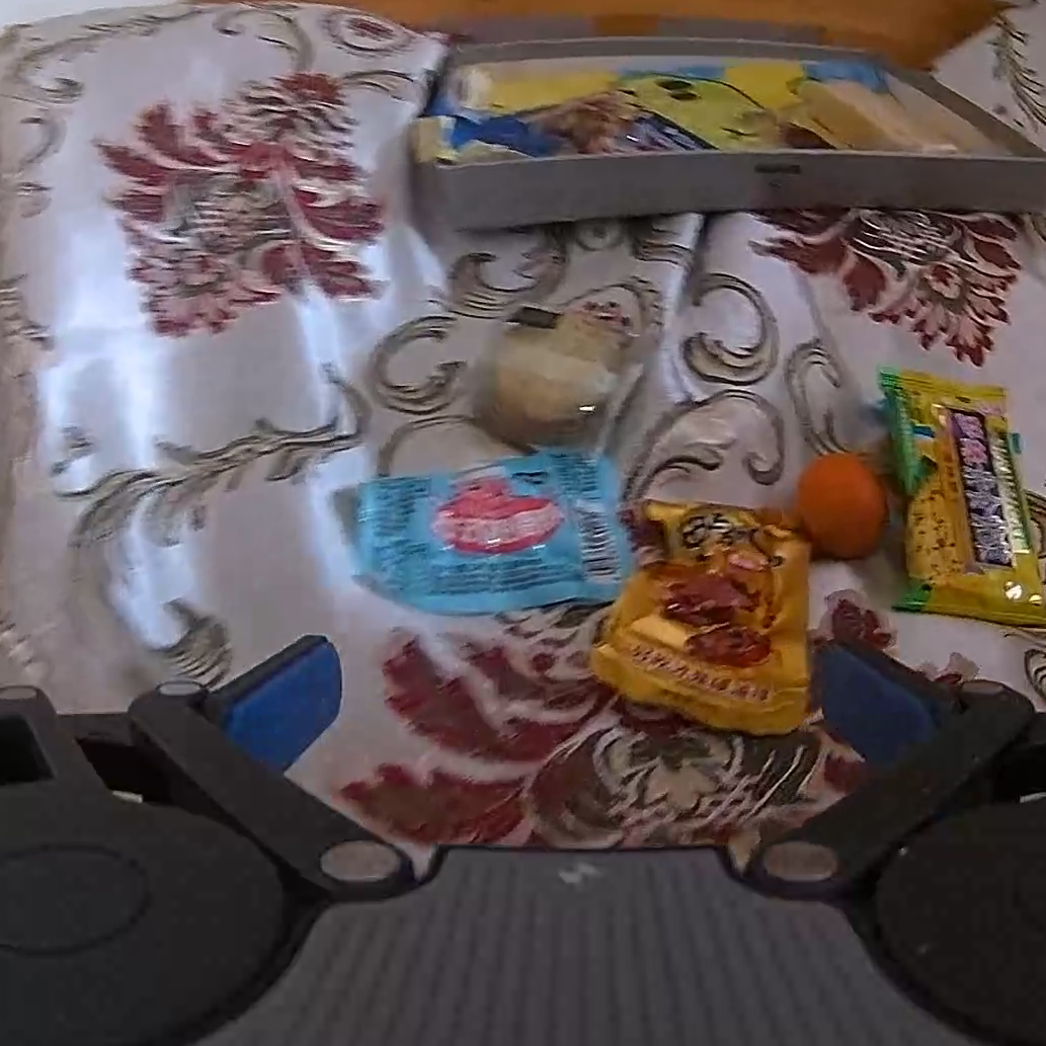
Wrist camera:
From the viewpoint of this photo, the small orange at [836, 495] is 25 centimeters away.
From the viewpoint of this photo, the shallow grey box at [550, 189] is 35 centimeters away.
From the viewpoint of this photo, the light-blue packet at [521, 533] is 25 centimeters away.
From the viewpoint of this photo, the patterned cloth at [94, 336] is 24 centimeters away.
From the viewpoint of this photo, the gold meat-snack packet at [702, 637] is 22 centimeters away.
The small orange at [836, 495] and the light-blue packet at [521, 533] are 11 centimeters apart.
